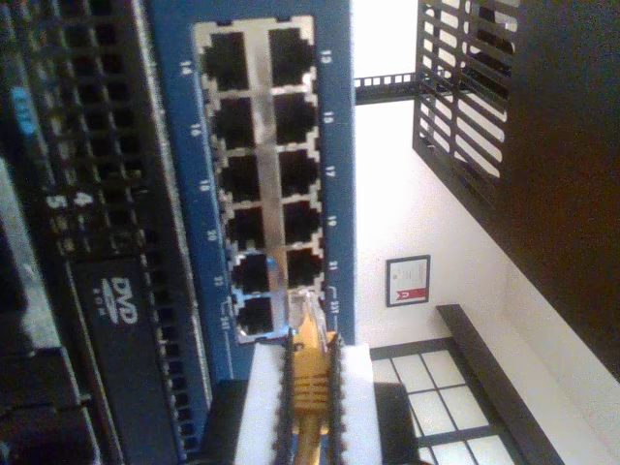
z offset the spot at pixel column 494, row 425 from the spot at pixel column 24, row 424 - 3.75 m
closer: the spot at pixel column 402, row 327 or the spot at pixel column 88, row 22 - the spot at pixel column 88, row 22
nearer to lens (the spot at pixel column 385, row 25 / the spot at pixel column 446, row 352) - the spot at pixel column 385, row 25
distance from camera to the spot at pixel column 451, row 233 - 4.53 m
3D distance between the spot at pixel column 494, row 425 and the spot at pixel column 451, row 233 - 1.41 m
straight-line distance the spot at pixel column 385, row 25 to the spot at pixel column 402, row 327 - 2.67 m
